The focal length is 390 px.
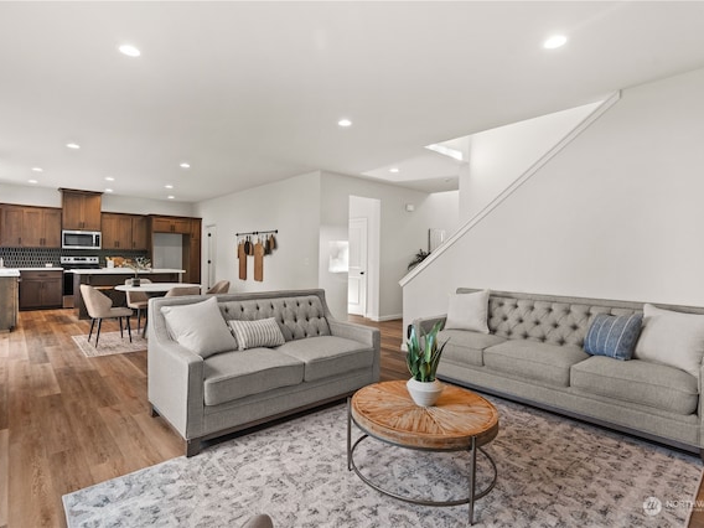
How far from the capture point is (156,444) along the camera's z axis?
8.25 ft

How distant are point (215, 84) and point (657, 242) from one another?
3885 millimetres

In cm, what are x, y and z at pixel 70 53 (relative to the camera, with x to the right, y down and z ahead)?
(-202, -151, 270)

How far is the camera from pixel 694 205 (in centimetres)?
308

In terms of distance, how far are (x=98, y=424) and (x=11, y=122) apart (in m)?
3.60

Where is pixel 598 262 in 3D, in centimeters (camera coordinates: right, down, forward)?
(220, -2, 355)

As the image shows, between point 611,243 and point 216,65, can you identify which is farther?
point 611,243

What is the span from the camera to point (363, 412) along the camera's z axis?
6.71ft

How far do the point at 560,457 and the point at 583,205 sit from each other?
2.27m

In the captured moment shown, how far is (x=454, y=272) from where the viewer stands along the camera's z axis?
4.64 metres

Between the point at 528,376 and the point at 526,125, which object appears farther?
the point at 526,125

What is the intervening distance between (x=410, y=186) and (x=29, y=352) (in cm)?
660

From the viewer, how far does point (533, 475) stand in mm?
2270

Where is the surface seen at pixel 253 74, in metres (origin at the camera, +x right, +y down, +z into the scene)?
(-0.79, -1.51, 3.06)

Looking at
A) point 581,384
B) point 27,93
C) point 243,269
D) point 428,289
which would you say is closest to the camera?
point 581,384

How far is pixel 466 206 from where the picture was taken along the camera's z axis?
610 centimetres

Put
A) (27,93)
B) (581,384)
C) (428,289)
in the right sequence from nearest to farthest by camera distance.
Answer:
(581,384) → (27,93) → (428,289)

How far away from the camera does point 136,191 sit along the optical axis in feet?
28.9

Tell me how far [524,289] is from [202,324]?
313cm

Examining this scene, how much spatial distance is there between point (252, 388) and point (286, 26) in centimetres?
234

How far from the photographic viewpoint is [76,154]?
17.9 ft

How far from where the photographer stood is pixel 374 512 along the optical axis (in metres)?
1.91
